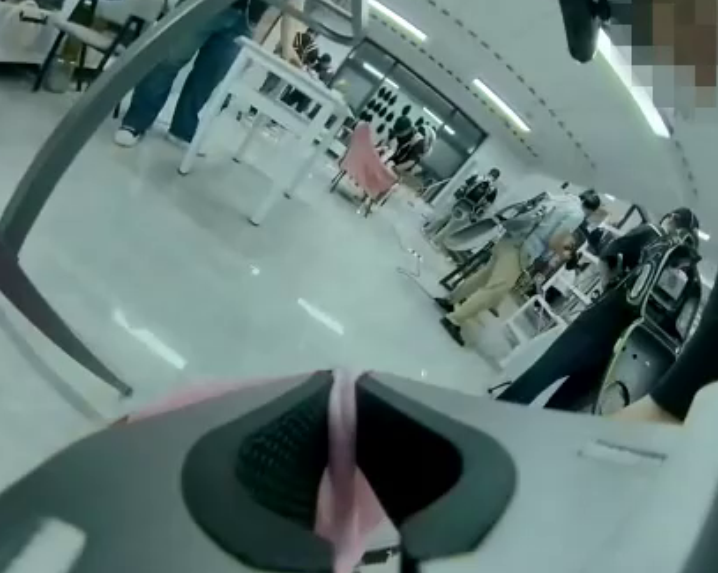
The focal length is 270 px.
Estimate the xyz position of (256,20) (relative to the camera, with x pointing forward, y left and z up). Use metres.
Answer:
(0.947, 0.545, 1.447)

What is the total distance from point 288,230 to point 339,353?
0.833 metres

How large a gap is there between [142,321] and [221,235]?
0.584 metres

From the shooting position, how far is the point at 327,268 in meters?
1.519

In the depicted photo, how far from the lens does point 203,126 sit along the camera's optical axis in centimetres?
103.8

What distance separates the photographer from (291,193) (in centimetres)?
191.0

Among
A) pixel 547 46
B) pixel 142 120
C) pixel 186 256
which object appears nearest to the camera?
pixel 186 256

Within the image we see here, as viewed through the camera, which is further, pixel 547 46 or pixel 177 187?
pixel 547 46

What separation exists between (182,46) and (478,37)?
3.726 m

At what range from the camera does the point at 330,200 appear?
257.9 cm

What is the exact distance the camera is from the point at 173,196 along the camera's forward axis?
1.009 m

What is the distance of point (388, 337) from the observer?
1.440 m

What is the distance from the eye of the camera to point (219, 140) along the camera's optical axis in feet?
5.955

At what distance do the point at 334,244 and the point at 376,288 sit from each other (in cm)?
42.5

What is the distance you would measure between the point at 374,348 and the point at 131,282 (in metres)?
1.031

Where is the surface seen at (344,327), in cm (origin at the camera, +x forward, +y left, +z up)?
(124.6, 6.4, -19.0)

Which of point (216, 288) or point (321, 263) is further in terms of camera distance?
point (321, 263)

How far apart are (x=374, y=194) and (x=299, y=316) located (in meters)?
2.155

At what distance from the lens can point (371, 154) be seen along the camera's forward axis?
2561 mm

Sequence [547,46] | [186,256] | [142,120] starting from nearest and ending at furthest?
[186,256] → [142,120] → [547,46]

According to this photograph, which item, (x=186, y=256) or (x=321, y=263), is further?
(x=321, y=263)

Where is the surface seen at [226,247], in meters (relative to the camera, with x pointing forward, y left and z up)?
(1.053, 0.570, 0.156)

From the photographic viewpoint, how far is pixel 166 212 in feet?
3.016
